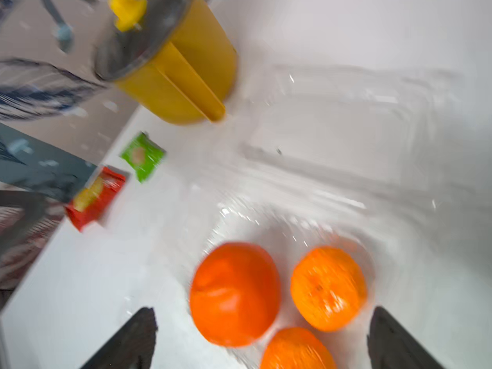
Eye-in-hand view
Q: When listing objects in order starting from the image's right edge, does the green packet at (144, 154) come before or after the gripper?
A: after
Q: If a tool sits on the right side of the green packet at (144, 154) in the camera's view and pushes it sideways, will the green packet at (144, 154) move away from the gripper?
A: yes
Q: If the photo were flipped vertically, which side would the yellow pot at (165, 53) be on, left or right?
A: left
